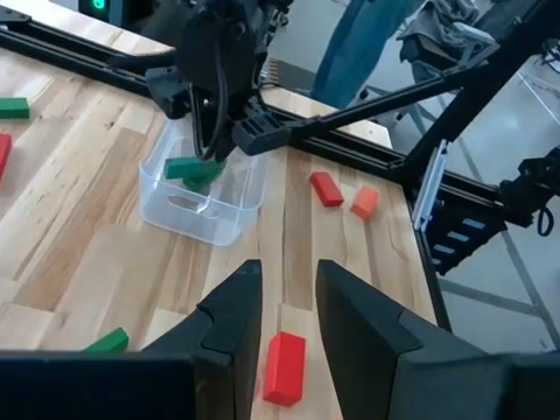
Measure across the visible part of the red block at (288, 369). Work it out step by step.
Real size: about 3.7 cm
Edges: (265, 366), (303, 371)
Size in pixels = sqrt((303 - 265)^2 + (371 - 366)^2) = 38 px
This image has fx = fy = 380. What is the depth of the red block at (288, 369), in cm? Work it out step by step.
Depth = focal length * real size / size in pixels = 380 * 3.7 / 38 = 37.0 cm
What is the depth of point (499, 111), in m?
3.423
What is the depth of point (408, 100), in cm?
56.8
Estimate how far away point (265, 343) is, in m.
0.398
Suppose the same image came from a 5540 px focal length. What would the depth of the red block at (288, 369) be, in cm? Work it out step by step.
Depth = focal length * real size / size in pixels = 5540 * 3.7 / 38 = 539.4 cm
